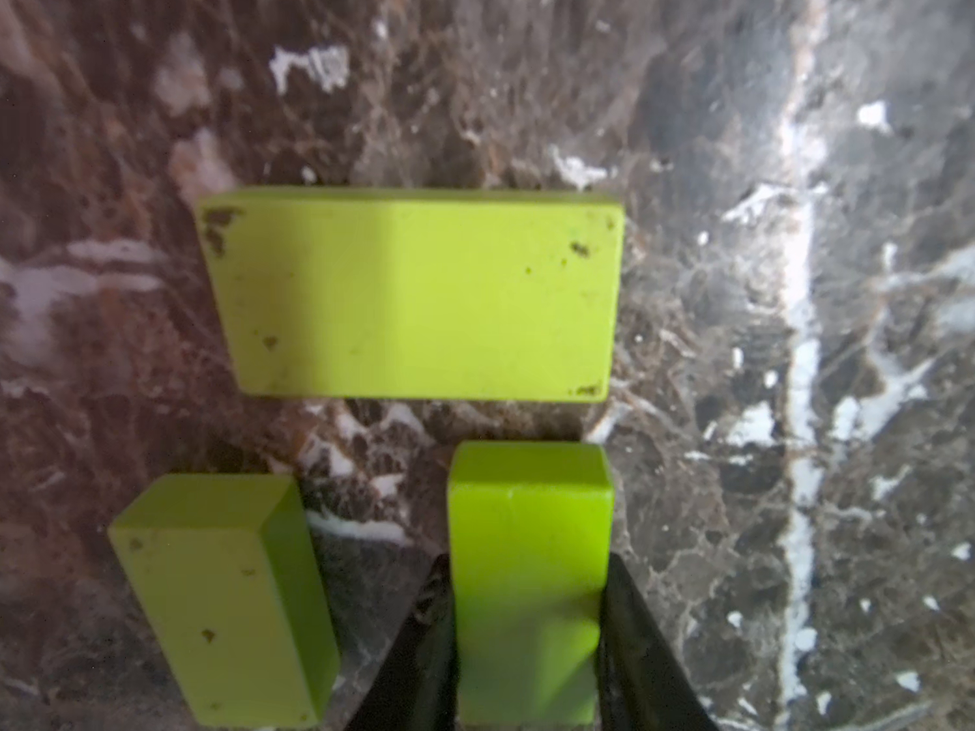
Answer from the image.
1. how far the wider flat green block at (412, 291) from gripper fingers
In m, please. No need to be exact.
0.07m.
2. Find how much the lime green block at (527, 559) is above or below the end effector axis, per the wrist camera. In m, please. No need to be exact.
Up 0.02m.
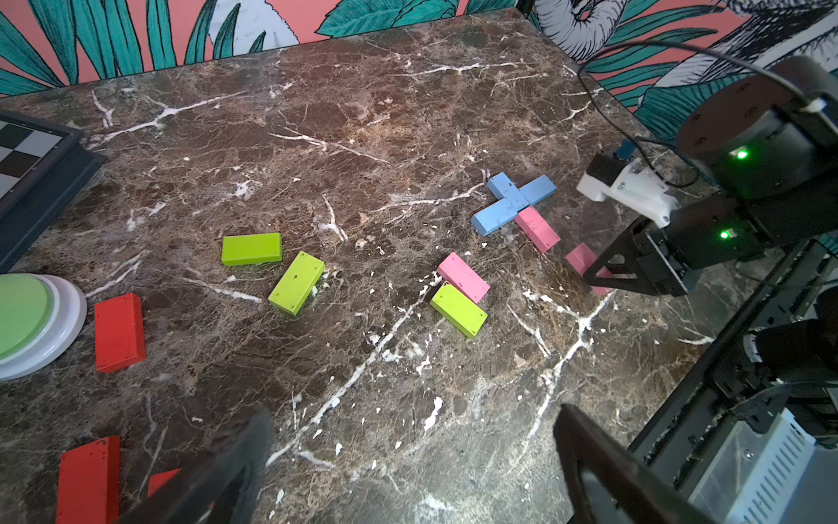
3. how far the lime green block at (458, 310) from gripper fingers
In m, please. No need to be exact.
0.24m.
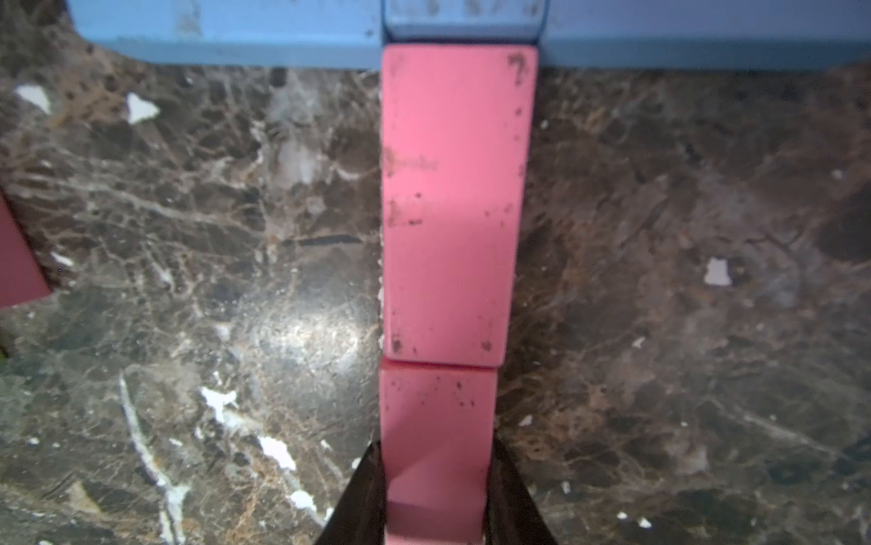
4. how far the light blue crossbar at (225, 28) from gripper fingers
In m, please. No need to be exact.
0.11m.
